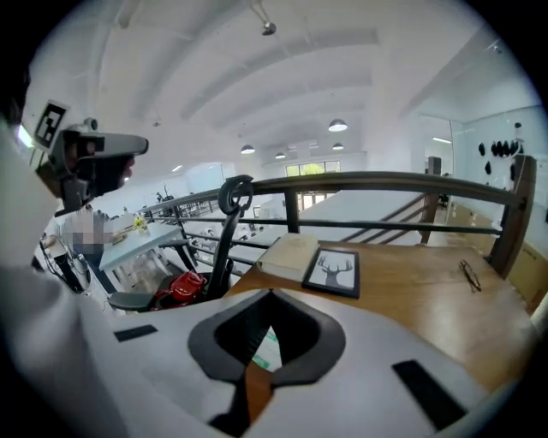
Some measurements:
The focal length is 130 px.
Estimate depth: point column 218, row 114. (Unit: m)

About 3.26 m.

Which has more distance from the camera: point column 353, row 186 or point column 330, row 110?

I'd go with point column 330, row 110.

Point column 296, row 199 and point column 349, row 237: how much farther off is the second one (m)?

Something like 1.22 m.

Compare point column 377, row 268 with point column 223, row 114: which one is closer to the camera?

I'd say point column 377, row 268.

